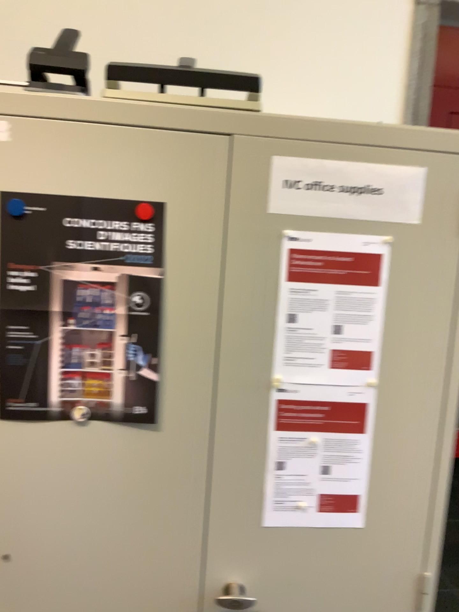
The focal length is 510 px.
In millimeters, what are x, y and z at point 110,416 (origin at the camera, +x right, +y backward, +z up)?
(-226, -976, -222)

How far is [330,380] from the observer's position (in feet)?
3.31

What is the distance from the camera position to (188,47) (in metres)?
1.41

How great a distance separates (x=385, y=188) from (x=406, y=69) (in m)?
0.71

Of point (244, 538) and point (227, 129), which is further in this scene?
point (244, 538)

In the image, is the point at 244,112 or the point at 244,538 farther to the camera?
the point at 244,538

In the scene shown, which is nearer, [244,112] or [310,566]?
[244,112]

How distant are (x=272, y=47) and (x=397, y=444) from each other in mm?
1095

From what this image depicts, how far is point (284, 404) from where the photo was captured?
1.01 meters

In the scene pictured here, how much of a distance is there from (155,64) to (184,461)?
1.03 m

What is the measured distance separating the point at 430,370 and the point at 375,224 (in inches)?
12.4

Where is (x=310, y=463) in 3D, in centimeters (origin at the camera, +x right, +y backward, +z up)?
(16, -103, -33)

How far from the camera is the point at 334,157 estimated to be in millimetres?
966

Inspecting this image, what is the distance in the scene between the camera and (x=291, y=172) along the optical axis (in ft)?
3.15

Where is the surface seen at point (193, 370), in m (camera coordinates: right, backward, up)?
(-0.07, -0.99, -0.14)

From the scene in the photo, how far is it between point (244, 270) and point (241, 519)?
19.7 inches

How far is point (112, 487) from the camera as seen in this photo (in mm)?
999

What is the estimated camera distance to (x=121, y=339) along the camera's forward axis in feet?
3.15

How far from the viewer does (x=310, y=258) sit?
0.98 meters

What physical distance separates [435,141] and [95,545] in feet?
3.37

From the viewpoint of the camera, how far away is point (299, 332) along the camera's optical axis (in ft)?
3.27
